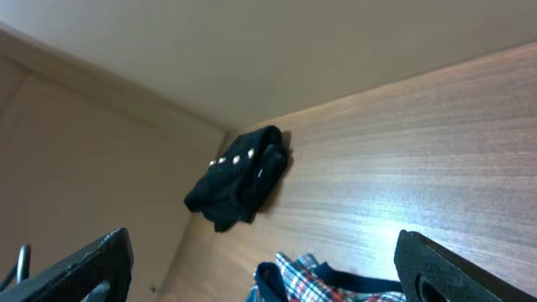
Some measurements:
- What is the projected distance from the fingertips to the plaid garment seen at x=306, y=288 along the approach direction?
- 16.3 centimeters
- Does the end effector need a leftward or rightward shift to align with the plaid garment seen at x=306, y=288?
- right
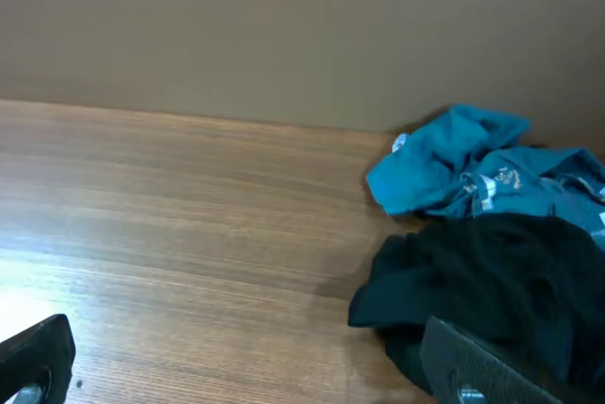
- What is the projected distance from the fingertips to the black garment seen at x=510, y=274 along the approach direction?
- 18.1 centimeters
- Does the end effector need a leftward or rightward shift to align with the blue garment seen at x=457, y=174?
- right
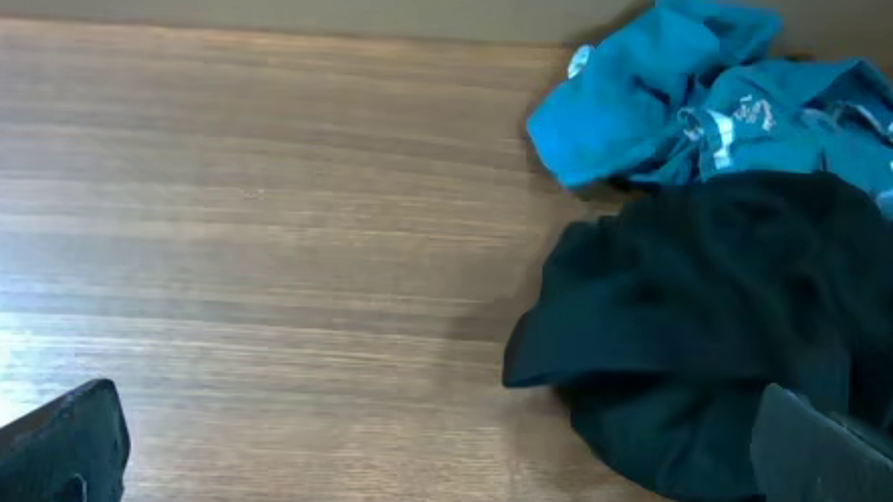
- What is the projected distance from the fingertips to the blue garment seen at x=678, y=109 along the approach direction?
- 37.9 centimeters
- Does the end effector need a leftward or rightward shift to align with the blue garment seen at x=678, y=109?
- right
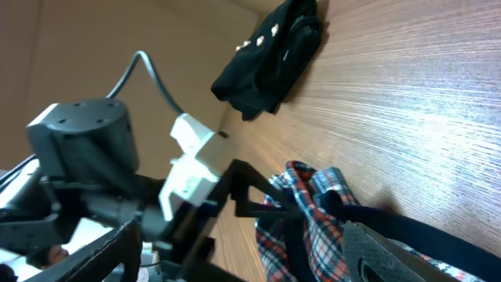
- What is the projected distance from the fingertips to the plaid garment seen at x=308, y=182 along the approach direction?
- 14.8 centimeters
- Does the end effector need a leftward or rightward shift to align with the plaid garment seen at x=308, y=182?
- right
